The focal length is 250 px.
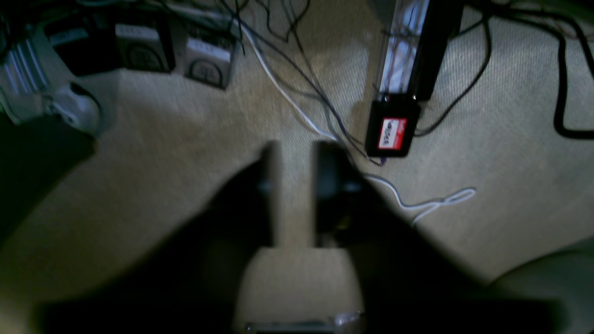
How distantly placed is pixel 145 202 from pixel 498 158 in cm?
69.2

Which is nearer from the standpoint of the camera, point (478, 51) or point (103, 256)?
point (478, 51)

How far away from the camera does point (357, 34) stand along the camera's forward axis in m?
0.36

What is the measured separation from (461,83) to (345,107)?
0.18 m

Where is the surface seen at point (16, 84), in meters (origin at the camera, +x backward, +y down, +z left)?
(-0.387, -0.134, 0.451)

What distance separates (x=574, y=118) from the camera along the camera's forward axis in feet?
1.31

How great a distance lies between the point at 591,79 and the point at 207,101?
59.0 centimetres

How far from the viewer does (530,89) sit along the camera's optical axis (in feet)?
1.25

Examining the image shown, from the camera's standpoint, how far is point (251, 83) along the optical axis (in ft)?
1.31

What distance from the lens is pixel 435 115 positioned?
1.354ft

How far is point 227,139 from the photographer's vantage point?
45.2 centimetres

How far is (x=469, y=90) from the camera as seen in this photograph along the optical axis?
0.39m

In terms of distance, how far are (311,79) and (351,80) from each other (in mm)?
63

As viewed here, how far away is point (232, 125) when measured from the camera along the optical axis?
43.8 cm

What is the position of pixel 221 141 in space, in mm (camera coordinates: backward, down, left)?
(-454, -51, 146)
